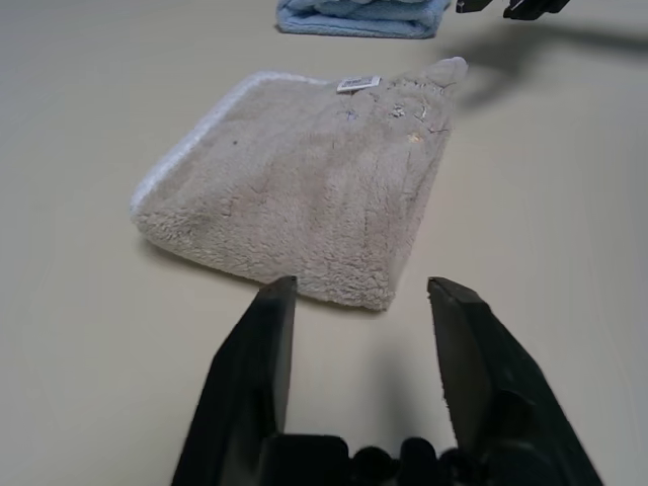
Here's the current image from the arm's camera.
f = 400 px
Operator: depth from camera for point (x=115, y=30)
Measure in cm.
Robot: 47.1 centimeters
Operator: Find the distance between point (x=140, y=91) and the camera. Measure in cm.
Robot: 35.4 centimeters
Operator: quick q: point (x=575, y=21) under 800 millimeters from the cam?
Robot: yes
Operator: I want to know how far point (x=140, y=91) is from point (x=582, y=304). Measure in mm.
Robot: 368 millimeters
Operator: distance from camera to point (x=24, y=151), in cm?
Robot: 29.9 centimeters
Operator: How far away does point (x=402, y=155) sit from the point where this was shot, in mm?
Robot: 196 millimeters
